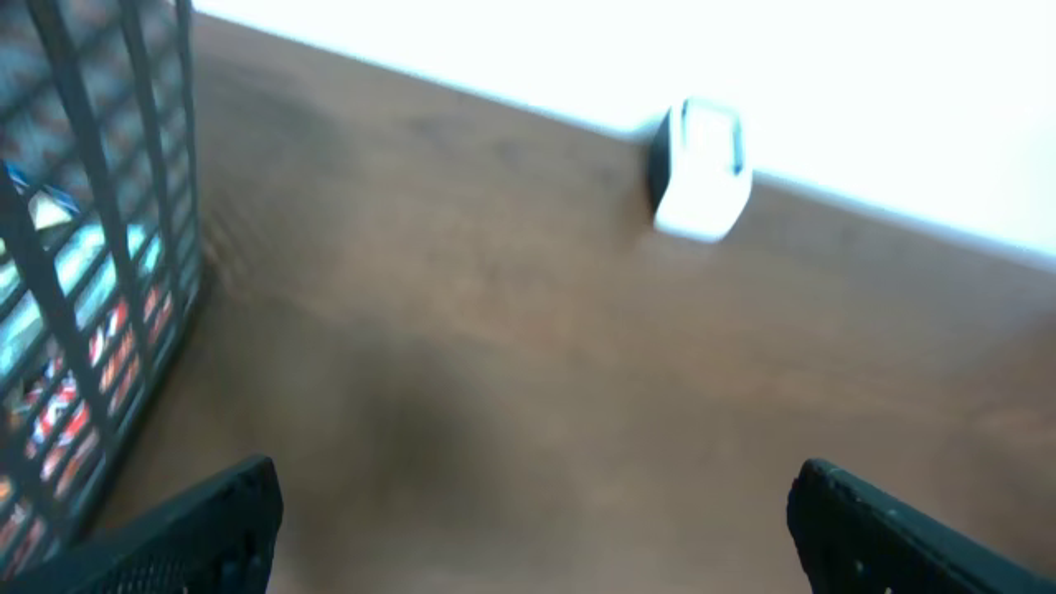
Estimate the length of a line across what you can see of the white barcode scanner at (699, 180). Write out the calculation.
Actual size ≈ 14.4 cm
Opposite edges: (699, 99), (699, 240)
Size in the image = 240 - 99 = 141 px
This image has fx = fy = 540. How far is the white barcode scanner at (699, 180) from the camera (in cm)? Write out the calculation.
Depth = focal length * actual size / size in the image = 540 * 14.4 / 141 = 55.1 cm
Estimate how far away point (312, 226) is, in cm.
41.8
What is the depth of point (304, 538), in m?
0.284
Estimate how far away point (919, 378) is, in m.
0.526
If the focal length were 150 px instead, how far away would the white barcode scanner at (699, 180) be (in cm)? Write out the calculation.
Depth = focal length * actual size / size in the image = 150 * 14.4 / 141 = 15.3 cm
